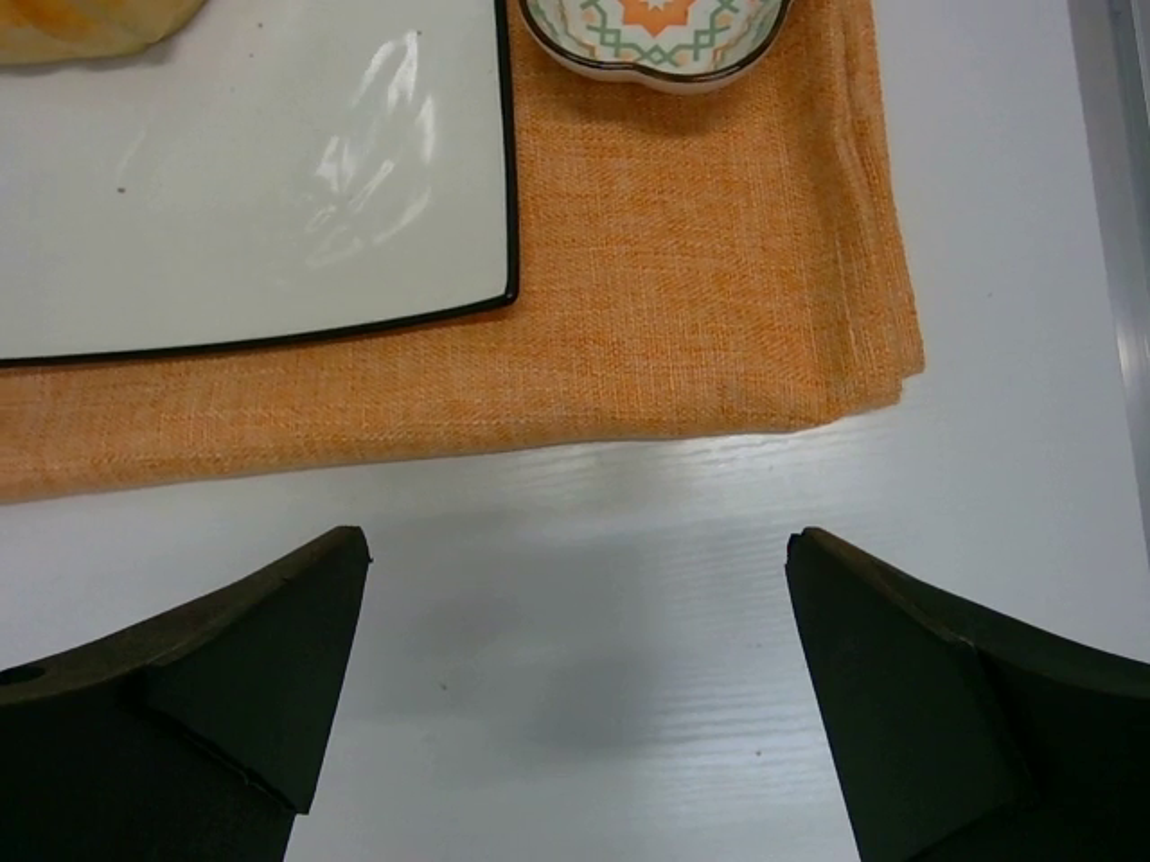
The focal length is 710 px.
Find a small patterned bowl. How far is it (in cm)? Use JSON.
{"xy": [676, 45], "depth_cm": 24.4}
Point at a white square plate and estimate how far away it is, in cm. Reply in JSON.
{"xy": [293, 171], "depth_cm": 24.5}
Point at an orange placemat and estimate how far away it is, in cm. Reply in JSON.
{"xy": [716, 286], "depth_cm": 24.0}
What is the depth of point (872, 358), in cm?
22.3
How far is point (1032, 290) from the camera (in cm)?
25.1
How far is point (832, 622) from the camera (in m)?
0.12
